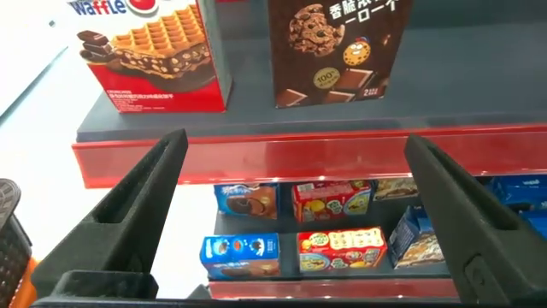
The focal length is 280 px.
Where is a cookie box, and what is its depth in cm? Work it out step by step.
Position in the image: (337, 249)
Opposite edges: (299, 252), (387, 246)
Apparent size = sqrt((387 - 299)^2 + (252 - 246)^2) = 88 px
Physical size: about 13.8 cm
Depth = focal length * physical size / apparent size = 280 * 13.8 / 88 = 43.9 cm
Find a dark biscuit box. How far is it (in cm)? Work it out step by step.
Position in the image: (335, 37)
Opposite edges: (272, 53), (396, 53)
Apparent size = 396 - 272 = 124 px
Physical size: about 8.1 cm
Depth = focal length * physical size / apparent size = 280 * 8.1 / 124 = 18.3 cm
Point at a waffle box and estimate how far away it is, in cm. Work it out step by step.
Position in the image: (147, 42)
Opposite edges: (79, 56), (223, 56)
Apparent size = 223 - 79 = 144 px
Physical size: about 9.6 cm
Depth = focal length * physical size / apparent size = 280 * 9.6 / 144 = 18.7 cm
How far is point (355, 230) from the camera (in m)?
0.453
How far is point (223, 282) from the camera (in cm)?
48.5
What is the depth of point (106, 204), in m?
0.083
